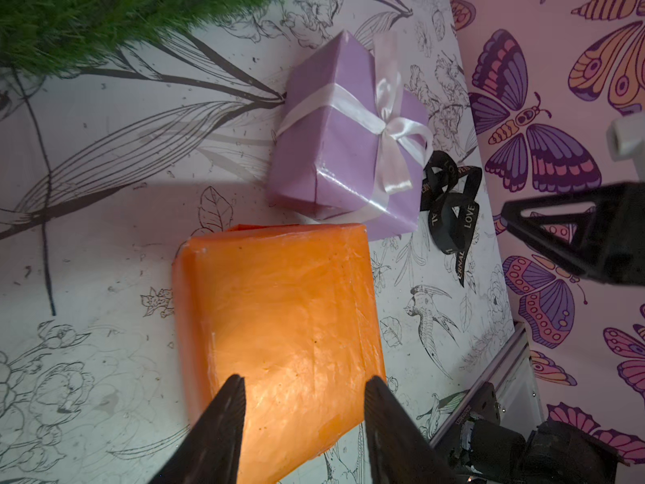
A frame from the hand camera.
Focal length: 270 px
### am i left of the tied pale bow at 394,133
Yes

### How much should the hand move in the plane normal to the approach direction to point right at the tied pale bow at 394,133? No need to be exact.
Shift 0.08 meters right and 0.06 meters up.

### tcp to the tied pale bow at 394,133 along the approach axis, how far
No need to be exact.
About 0.18 meters, forward only.

